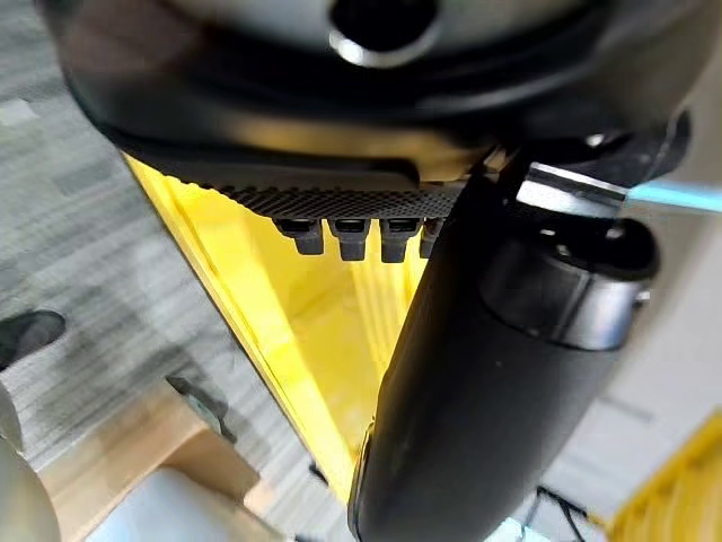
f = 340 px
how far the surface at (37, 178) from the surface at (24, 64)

Roughly 15.7cm

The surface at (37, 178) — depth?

Roughly 51.0cm

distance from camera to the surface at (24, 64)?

Roughly 45.7cm

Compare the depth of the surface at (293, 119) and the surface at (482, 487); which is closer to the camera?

The surface at (293, 119)

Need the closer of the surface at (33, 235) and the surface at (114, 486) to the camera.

The surface at (33, 235)

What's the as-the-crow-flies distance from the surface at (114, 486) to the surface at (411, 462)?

Roughly 80.0cm

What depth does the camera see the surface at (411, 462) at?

Roughly 6.9cm

